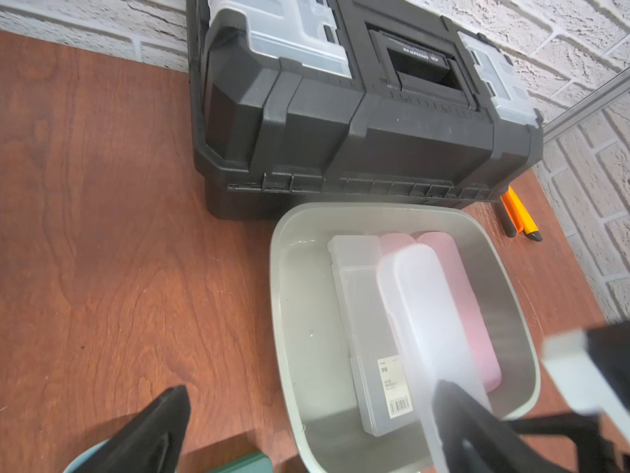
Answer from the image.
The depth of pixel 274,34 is 0.19 m.
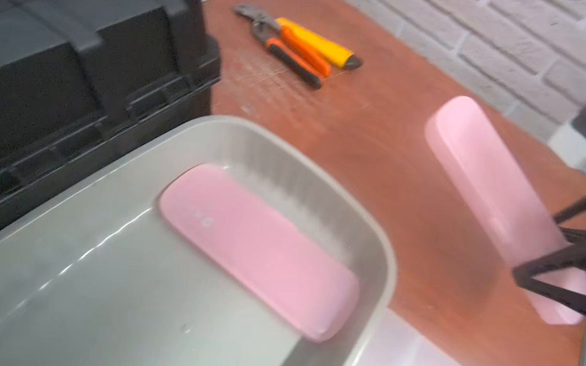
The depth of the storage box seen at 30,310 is 0.29 m.
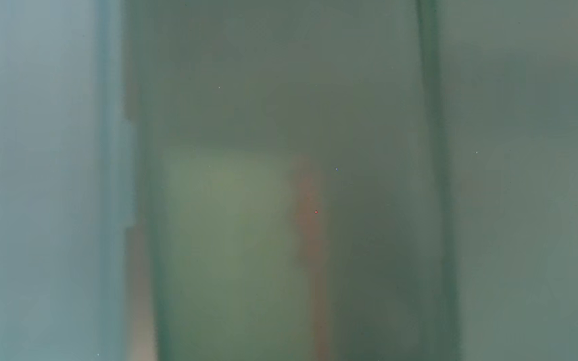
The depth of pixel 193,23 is 0.11 m.
